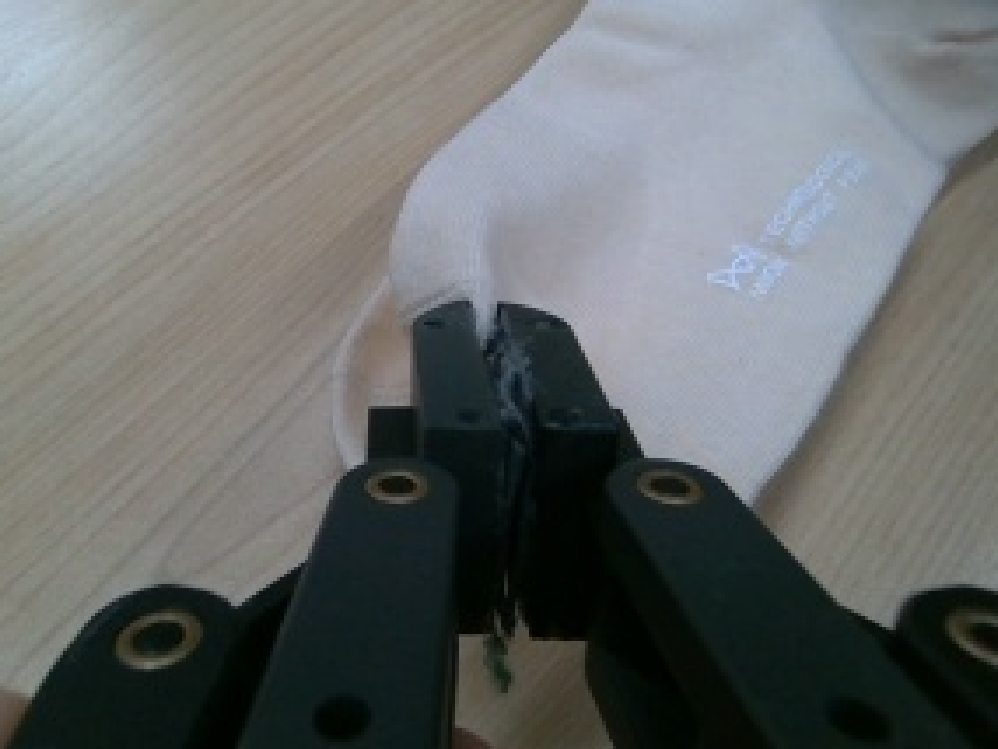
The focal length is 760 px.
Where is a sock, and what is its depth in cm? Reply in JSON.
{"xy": [681, 194], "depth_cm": 14.4}
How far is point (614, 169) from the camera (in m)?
0.14
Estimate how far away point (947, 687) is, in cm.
5.3
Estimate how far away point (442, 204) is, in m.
0.12
